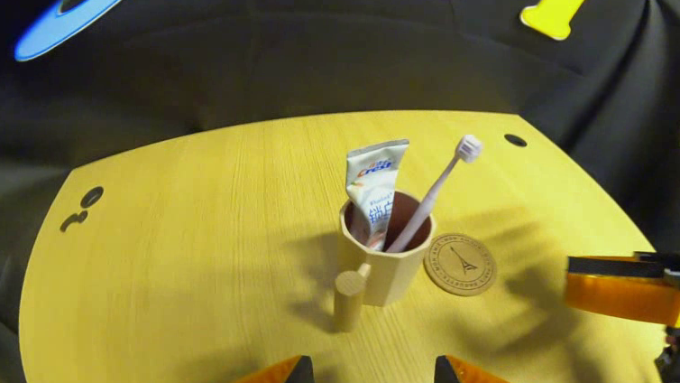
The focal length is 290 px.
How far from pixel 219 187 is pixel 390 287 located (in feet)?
0.968

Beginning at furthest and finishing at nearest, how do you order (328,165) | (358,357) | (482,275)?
(328,165), (482,275), (358,357)

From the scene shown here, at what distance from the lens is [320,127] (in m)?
0.529

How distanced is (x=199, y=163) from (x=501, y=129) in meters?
0.640

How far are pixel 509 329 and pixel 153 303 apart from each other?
1.295 ft

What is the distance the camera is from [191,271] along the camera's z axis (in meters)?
0.289

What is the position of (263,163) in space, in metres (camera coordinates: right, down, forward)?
(-0.120, -0.053, 0.445)

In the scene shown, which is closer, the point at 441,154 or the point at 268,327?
the point at 268,327

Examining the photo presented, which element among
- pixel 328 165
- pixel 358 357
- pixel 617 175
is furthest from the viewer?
pixel 617 175

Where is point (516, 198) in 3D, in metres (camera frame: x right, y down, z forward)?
(0.281, 0.003, 0.404)

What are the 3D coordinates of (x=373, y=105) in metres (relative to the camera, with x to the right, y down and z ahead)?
(0.061, -0.195, 0.547)

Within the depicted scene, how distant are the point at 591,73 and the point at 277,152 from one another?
813 millimetres

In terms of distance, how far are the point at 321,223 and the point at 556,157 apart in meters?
0.567

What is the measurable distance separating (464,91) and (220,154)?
1.617ft

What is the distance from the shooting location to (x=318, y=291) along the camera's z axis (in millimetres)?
277

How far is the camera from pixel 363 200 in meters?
0.206

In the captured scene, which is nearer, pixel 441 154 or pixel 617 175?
pixel 441 154

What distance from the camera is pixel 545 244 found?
33.0cm

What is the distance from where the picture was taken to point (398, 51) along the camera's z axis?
43.6 cm

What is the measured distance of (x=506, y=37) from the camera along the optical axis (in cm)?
41.6

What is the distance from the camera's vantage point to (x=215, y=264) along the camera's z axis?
0.298m

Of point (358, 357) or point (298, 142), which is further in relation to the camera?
point (298, 142)

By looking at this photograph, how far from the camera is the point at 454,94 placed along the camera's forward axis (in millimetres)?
548
